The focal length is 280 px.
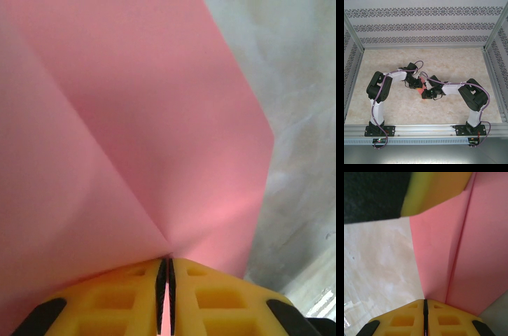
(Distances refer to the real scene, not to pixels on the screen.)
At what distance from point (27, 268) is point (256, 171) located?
0.081 meters

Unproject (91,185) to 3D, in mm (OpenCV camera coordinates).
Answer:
(-18, 4, 66)

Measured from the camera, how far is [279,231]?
0.442ft

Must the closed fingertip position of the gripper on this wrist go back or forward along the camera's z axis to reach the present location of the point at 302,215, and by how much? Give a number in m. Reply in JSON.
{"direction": "forward", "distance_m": 0.050}

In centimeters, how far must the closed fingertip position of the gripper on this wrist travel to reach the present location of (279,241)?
7.3

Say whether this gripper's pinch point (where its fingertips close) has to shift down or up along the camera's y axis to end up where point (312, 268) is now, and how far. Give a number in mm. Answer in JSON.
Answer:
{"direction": "down", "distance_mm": 32}

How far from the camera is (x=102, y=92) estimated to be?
60mm

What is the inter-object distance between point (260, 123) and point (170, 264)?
5.7 cm

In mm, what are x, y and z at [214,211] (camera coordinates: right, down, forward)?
(17, 16, 98)

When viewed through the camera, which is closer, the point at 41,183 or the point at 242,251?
the point at 41,183

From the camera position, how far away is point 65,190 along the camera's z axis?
0.063 metres

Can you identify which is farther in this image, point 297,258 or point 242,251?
point 297,258

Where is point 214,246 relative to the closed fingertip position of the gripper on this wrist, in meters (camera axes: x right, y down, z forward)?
(0.019, -0.005, 0.013)

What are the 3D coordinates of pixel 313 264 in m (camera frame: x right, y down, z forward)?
(0.096, 0.064, 0.181)

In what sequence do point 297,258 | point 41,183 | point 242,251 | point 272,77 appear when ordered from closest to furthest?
1. point 41,183
2. point 272,77
3. point 242,251
4. point 297,258

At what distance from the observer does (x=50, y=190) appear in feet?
0.199

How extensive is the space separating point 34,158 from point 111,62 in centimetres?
2.6

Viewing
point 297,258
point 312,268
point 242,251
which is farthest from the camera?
point 312,268

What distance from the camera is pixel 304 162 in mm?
124

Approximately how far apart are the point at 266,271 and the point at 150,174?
10.2 cm

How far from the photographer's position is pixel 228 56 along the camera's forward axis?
78 millimetres

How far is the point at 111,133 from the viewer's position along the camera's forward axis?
65 mm

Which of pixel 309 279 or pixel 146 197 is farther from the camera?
pixel 309 279

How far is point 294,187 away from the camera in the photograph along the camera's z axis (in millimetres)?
128

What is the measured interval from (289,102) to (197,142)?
44 mm

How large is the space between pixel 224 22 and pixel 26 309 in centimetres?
8.9

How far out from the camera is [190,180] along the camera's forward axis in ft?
0.281
